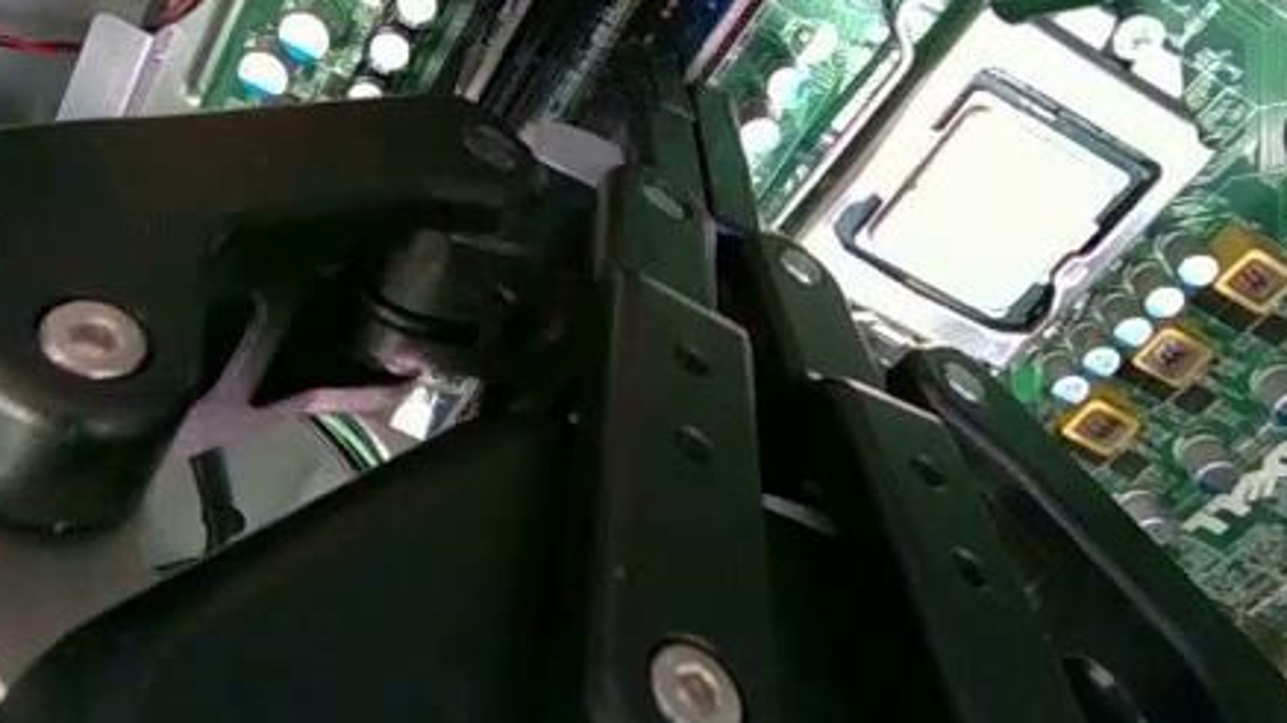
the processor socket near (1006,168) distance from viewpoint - 18.2 centimeters
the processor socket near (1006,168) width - 5.5 centimeters
